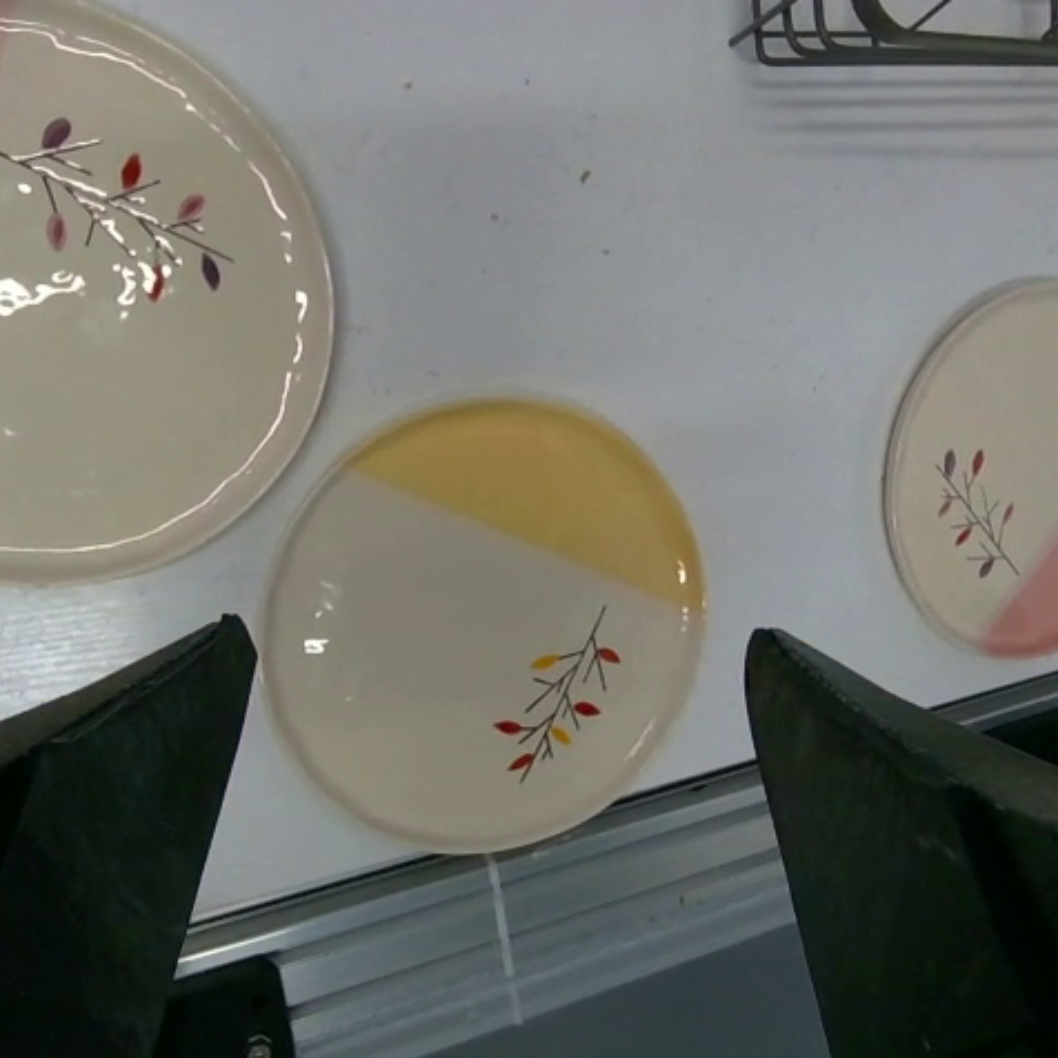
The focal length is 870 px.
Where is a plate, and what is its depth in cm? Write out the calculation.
Location: (481, 645)
Edges: (349, 810), (619, 432)
Span in pixels = sqrt((619 - 349)^2 + (810 - 432)^2) = 465 px
Physical span: about 21.0 cm
Depth = focal length * physical span / span in pixels = 870 * 21.0 / 465 = 39.3 cm
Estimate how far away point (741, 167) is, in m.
0.408
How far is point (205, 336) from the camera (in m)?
0.338
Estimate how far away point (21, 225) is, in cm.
31.2
